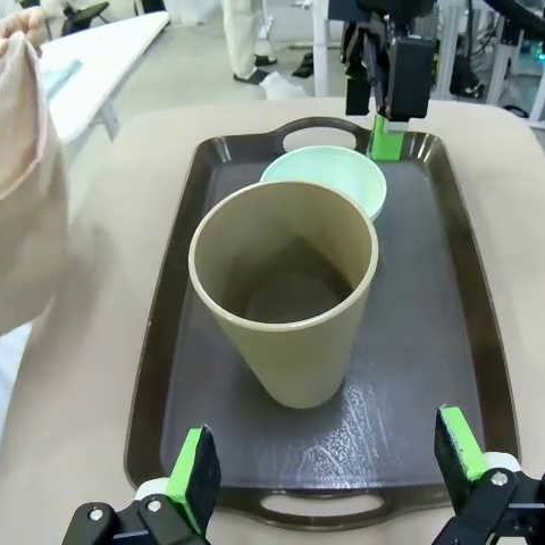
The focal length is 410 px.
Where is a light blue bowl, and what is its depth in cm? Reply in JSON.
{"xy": [341, 169], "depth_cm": 39.1}
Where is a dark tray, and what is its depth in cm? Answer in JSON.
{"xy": [429, 352], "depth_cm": 32.9}
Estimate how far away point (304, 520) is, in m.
0.261
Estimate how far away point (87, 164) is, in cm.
193.7
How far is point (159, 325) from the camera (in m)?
0.331
